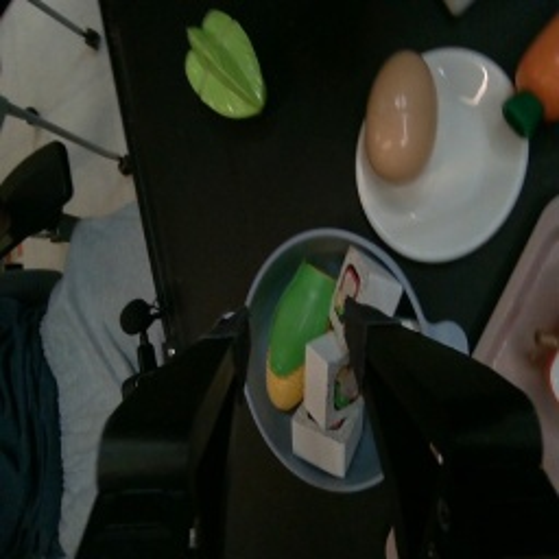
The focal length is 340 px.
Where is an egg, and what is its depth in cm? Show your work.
Location: (400, 121)
Edges: (367, 116), (435, 116)
Apparent size = 435 − 367 = 68 px
Real size ≈ 3.8 cm
Depth = focal length × real size / apparent size = 340 × 3.8 / 68 = 19.0 cm
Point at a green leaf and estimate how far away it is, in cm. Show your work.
Location: (221, 66)
Edges: (191, 84), (253, 52)
Apparent size = √((253 − 191)² + (84 − 52)²) = 70 px
Real size ≈ 5.5 cm
Depth = focal length × real size / apparent size = 340 × 5.5 / 70 = 26.7 cm
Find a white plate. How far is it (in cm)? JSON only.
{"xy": [472, 180], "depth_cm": 20.9}
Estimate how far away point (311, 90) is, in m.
0.262
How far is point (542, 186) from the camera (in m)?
0.196
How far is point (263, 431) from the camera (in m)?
0.224
